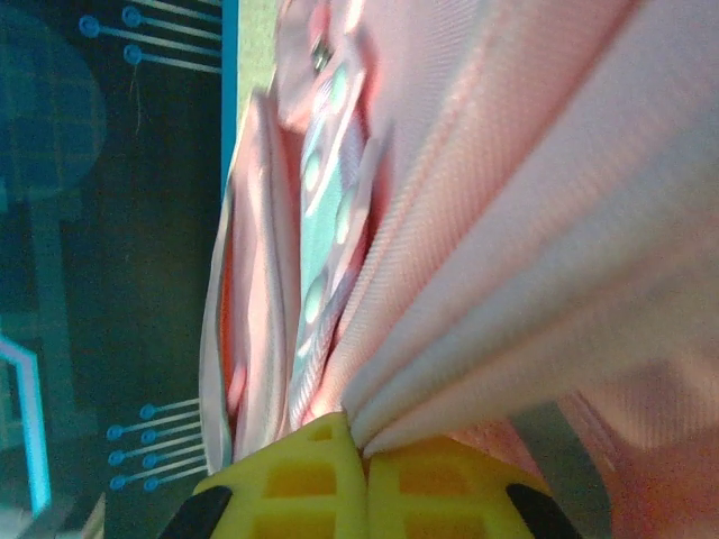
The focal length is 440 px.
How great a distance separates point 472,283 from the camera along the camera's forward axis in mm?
65

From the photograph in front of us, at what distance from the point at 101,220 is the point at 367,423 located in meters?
0.514

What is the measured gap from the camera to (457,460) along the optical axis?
0.229 feet

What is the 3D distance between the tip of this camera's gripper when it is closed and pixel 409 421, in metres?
0.026

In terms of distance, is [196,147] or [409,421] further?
[196,147]

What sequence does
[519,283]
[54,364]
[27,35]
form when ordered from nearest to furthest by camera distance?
[519,283] → [27,35] → [54,364]

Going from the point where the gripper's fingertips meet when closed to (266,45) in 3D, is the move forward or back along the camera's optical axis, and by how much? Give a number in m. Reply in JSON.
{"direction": "forward", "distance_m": 0.311}

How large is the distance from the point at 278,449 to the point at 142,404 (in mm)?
573

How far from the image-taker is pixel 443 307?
6.8 cm

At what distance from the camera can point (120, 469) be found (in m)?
0.565

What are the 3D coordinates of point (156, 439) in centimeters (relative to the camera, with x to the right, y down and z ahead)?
(-27.3, 22.2, 58.3)

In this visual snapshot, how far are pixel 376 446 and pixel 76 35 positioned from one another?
1.770 ft

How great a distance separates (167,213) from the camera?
0.530 m

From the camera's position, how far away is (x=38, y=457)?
508 mm

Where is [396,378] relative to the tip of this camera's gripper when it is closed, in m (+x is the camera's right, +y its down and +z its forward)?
(0.004, -0.017, -0.021)

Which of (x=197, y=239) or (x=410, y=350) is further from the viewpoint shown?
(x=197, y=239)

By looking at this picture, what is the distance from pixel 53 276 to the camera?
0.475 meters

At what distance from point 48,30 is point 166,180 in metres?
0.174

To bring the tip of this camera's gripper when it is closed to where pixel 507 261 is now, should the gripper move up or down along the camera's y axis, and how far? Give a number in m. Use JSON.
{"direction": "up", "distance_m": 0.036}

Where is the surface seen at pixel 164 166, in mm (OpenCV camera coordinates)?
(-232, -126, 516)

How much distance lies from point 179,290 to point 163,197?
0.387 feet

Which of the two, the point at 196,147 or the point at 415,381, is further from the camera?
the point at 196,147

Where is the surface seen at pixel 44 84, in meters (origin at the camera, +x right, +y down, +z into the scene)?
(-0.316, -0.189, 0.434)

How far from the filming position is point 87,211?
479mm

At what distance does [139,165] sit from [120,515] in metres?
0.459

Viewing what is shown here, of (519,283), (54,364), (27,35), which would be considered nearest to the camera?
(519,283)

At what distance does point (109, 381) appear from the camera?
1.748ft
